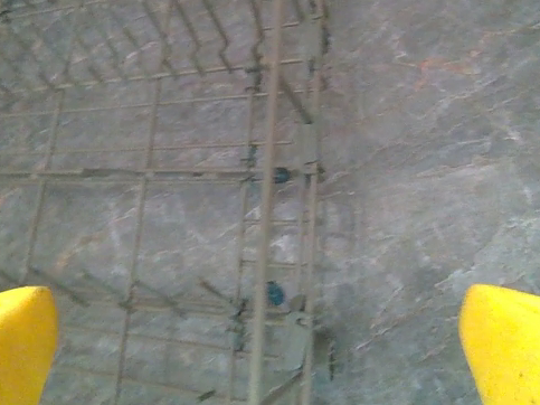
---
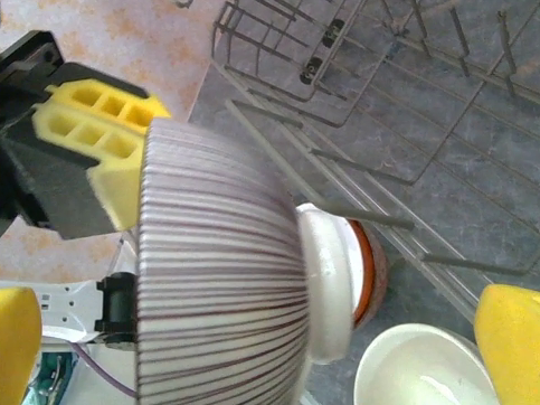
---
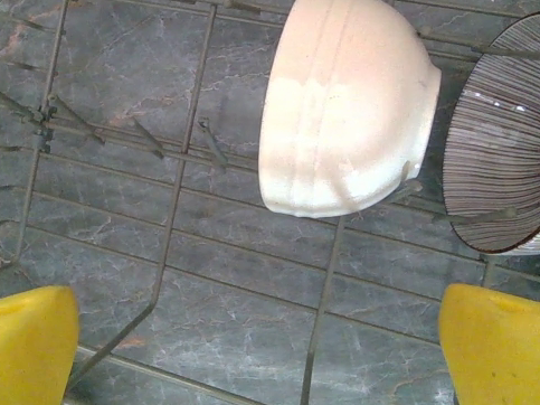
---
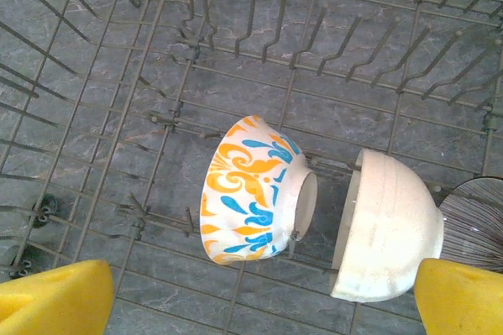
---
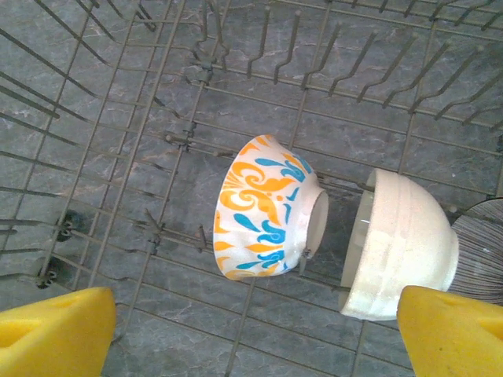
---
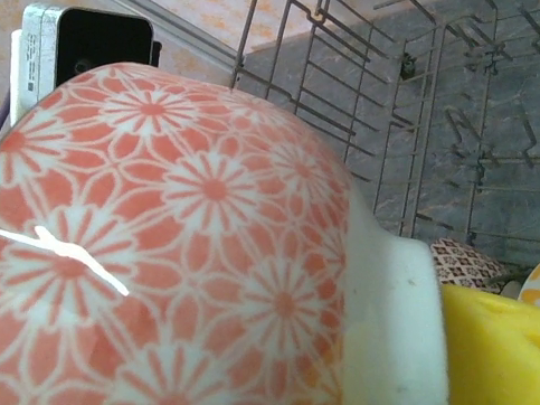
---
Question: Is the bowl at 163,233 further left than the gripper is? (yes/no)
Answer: Yes.

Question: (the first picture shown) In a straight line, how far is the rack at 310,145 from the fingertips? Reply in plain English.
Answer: Distance from the fingertips to the rack at 310,145: 175 millimetres.

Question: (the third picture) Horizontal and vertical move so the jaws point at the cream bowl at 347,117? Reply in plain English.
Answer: Depth aside, aligning with the cream bowl at 347,117 needs a move of 34 millimetres right and 8 millimetres up.

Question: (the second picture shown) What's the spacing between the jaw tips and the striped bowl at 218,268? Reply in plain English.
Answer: The distance separating the striped bowl at 218,268 from the fingertips is 12 millimetres.

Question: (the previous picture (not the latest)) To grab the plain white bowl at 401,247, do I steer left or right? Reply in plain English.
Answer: To bring the tool in line with the plain white bowl at 401,247, nudge it right.

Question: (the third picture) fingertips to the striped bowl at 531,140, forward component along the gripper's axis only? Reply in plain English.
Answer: Projected onto the approach axis, the distance from the fingertips to the striped bowl at 531,140 comes to 139 millimetres.

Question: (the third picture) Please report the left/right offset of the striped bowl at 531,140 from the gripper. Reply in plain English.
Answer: To be in line with the striped bowl at 531,140, the fingertips should slide 146 millimetres right.

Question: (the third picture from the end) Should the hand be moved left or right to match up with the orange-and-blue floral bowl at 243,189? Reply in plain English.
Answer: The lateral correction needed for the orange-and-blue floral bowl at 243,189 is to the left.

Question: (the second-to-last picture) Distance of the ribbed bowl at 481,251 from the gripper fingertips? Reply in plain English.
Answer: Distance from the fingertips to the ribbed bowl at 481,251: 259 millimetres.

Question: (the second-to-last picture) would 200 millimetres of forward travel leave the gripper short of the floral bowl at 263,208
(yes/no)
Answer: No.

